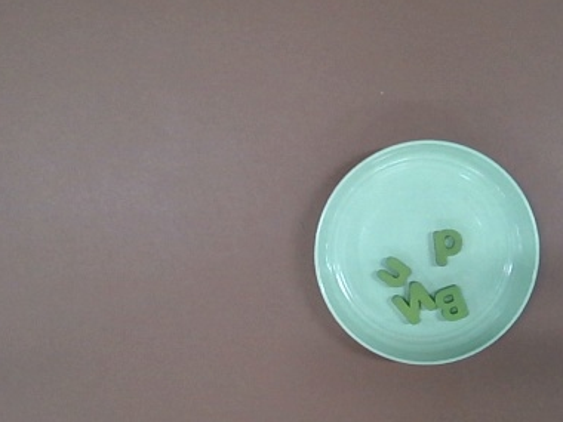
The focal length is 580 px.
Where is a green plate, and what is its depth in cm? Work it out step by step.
Position in the image: (411, 191)
Endpoints: (314, 252), (538, 252)
Apparent size = 538 - 314 = 224 px
Actual size ~ 19.9 cm
Distance from the camera = focal length * actual size / apparent size = 580 * 19.9 / 224 = 51.5 cm
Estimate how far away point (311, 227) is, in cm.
53.3
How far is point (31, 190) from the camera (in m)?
0.526
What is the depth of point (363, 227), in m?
0.528
